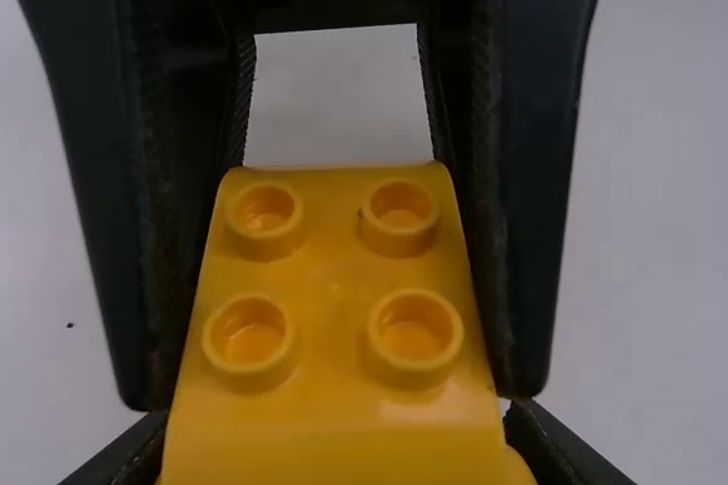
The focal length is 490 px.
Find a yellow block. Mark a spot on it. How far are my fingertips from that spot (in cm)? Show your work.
Where the fingertips would meet: pixel (343, 425), depth ≈ 9.5 cm
Yellow block: pixel (336, 417), depth ≈ 5.0 cm
Forward = object depth - fingertip depth = 5.0 - 9.5 = -4.5 cm
Right of the fingertips ≈ -0.1 cm
Down from the fingertips ≈ -1.7 cm
Straight-line distance = √(forward² + right² + down²) = √((-4.5)² + (-0.1)² + (-1.7)²) = 4.8 cm
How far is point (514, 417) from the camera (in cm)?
8.0
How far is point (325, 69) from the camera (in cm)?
18.8
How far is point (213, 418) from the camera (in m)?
0.050
